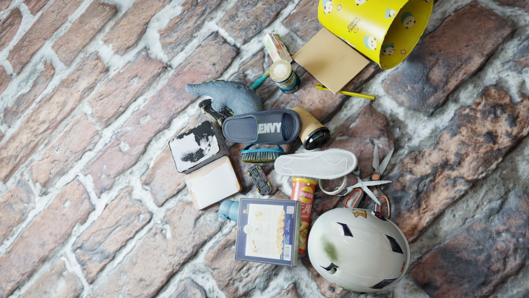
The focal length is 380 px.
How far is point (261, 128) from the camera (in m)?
1.11
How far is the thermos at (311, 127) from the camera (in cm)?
116.7
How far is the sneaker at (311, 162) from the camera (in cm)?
113.0
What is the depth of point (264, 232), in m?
1.06
